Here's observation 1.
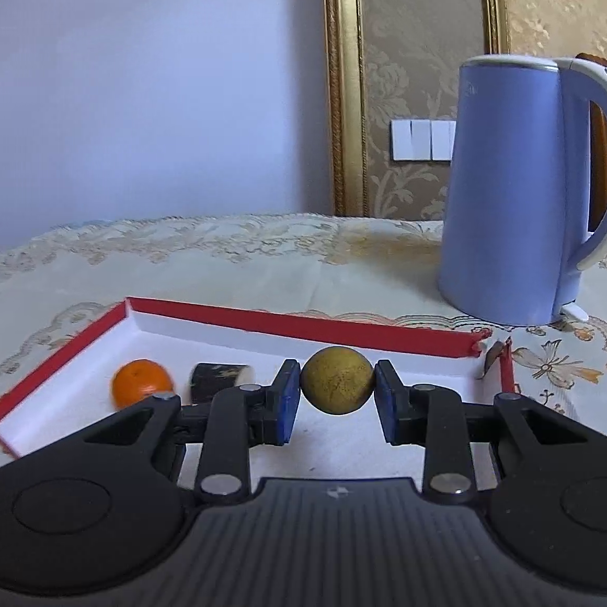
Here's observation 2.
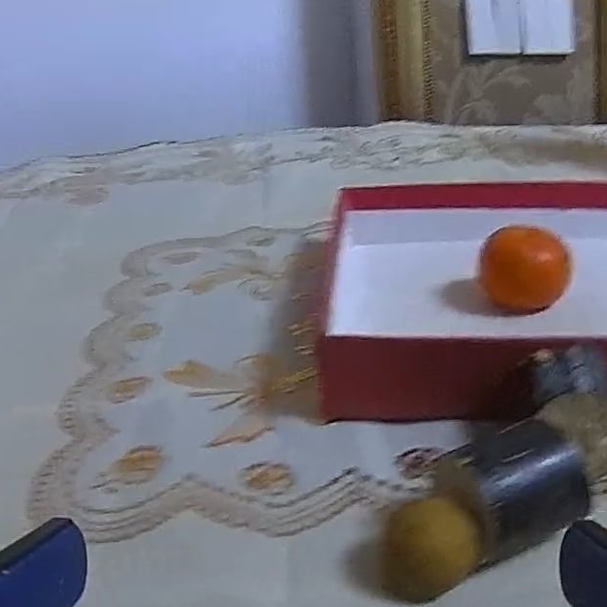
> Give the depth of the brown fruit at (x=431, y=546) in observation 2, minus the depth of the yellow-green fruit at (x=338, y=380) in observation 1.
49 mm.
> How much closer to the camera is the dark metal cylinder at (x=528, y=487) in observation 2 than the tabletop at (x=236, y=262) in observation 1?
292 mm.
